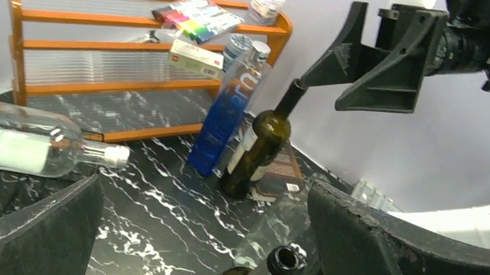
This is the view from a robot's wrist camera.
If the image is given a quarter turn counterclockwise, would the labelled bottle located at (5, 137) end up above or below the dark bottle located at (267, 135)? below
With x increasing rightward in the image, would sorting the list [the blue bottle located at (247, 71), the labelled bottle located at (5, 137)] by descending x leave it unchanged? yes
